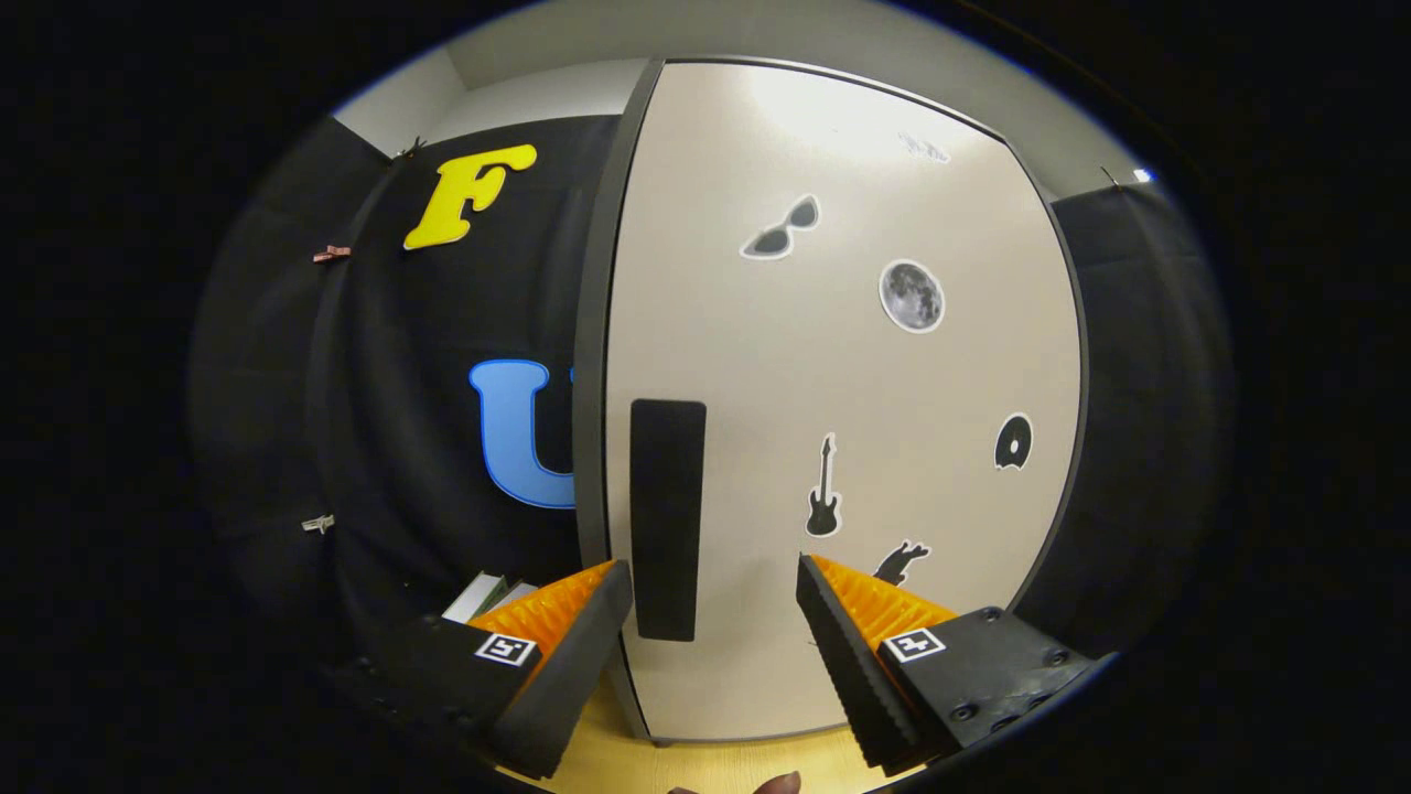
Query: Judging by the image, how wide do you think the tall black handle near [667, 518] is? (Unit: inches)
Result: 1.4
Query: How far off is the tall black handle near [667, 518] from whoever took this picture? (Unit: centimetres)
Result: 16.9
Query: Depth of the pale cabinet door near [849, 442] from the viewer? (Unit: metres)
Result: 0.174
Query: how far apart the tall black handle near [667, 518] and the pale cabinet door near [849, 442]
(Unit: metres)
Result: 0.101
